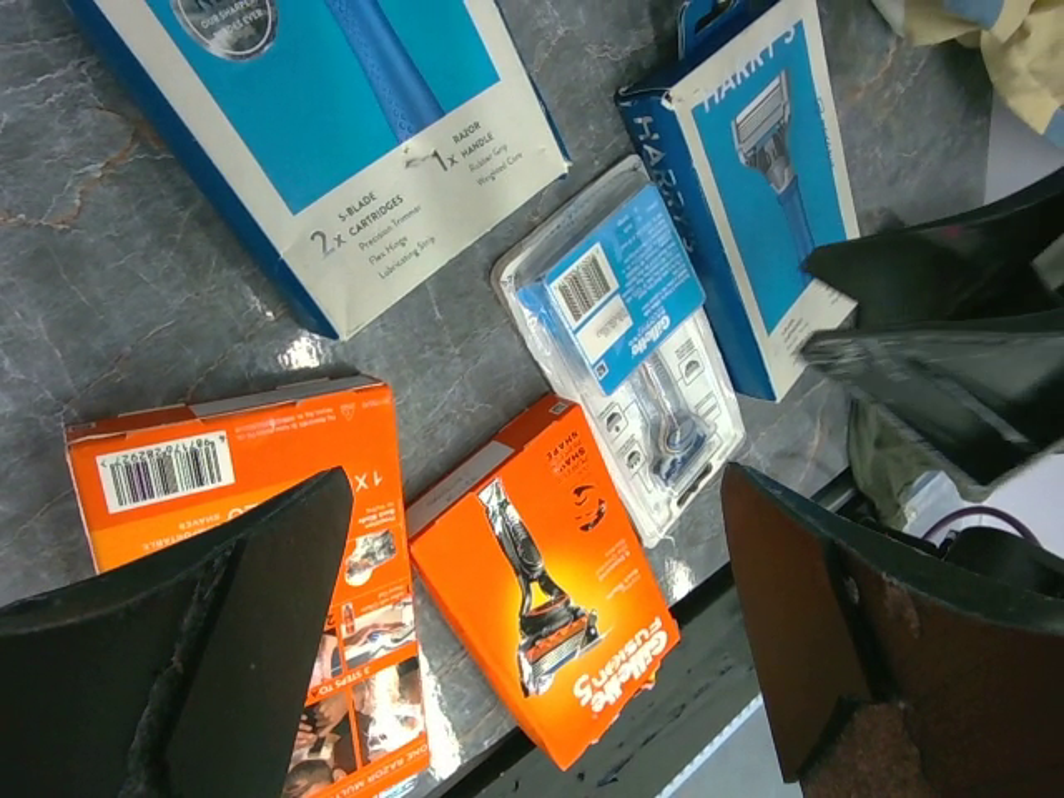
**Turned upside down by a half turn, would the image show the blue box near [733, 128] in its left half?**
Yes.

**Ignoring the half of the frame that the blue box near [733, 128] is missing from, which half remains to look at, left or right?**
Right.

